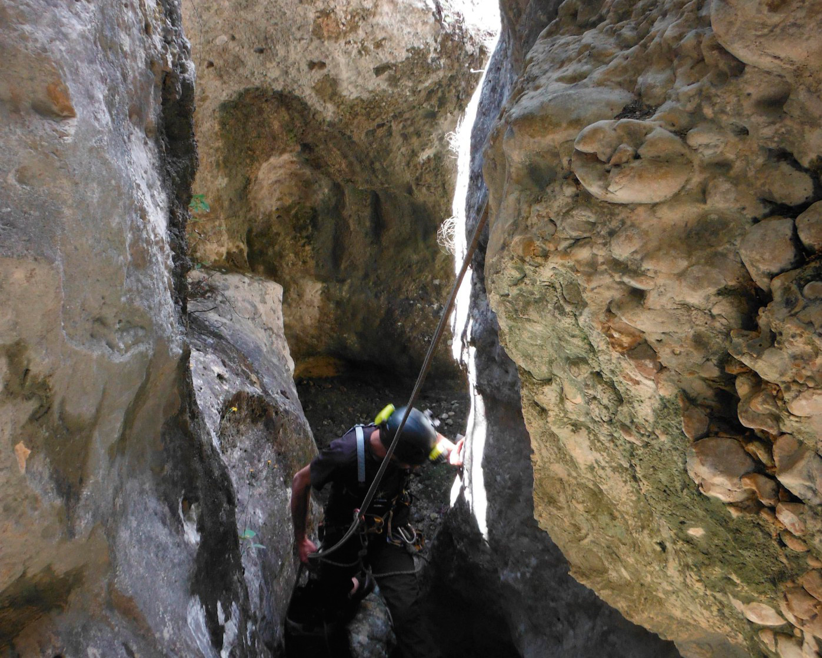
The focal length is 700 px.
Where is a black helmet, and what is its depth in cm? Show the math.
Position in the image: (409, 436)
Opposite edges: (389, 415), (428, 457)
Apparent span = √((428 − 389)² + (457 − 415)²) = 57 px
Real span ≈ 26.1 cm
Distance from the camera = focal length × real span ÷ apparent span = 700 × 26.1 ÷ 57 = 320.5 cm
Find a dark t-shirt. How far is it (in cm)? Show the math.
Position in the image: (347, 479)
Opposite edges: (317, 455), (389, 502)
Apparent span = √((389 − 317)² + (502 − 455)²) = 86 px
Real span ≈ 41.9 cm
Distance from the camera = focal length × real span ÷ apparent span = 700 × 41.9 ÷ 86 = 341.0 cm
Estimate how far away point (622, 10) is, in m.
1.955
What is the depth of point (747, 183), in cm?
160.0
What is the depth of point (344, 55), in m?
4.419
